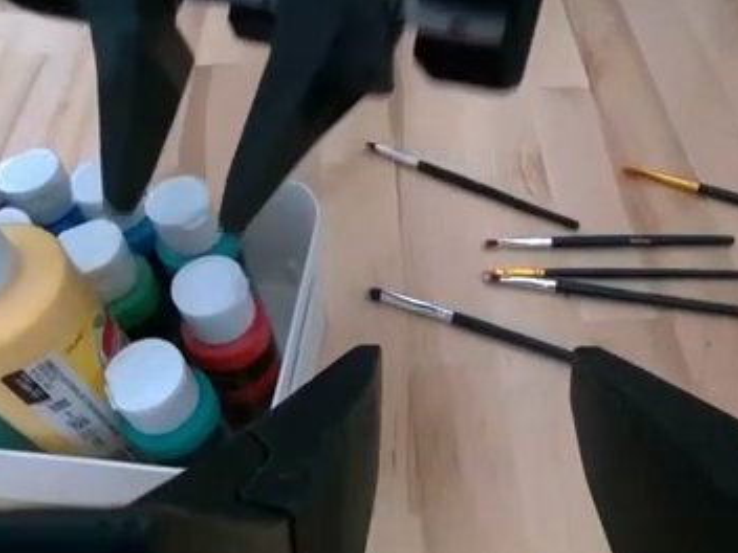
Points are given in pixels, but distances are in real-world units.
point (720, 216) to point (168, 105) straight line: 0.314 m.
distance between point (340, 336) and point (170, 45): 0.176 m.
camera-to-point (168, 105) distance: 0.227 m.
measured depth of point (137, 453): 0.256 m.
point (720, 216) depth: 0.383 m.
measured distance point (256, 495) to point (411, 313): 0.299 m.
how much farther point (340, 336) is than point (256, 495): 0.293 m.
